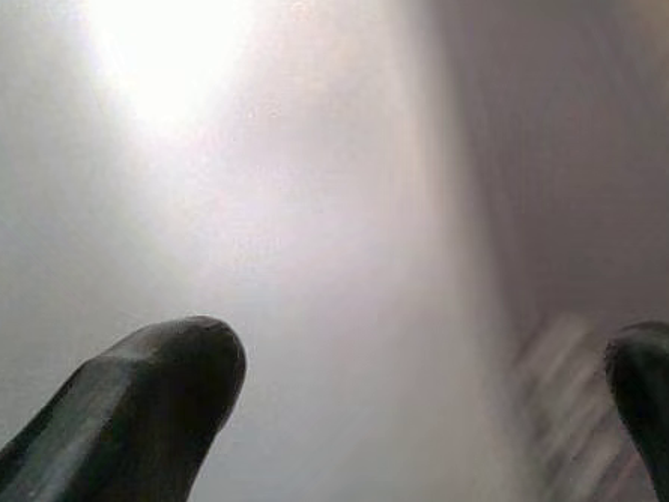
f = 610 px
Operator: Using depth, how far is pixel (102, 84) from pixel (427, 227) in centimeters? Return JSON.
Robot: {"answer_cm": 52}
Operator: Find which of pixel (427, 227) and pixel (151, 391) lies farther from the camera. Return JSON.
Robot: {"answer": "pixel (427, 227)"}
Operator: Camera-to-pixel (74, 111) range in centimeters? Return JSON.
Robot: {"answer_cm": 90}
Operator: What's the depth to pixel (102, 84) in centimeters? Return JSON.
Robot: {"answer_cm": 92}
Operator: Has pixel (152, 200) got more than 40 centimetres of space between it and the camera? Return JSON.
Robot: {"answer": true}
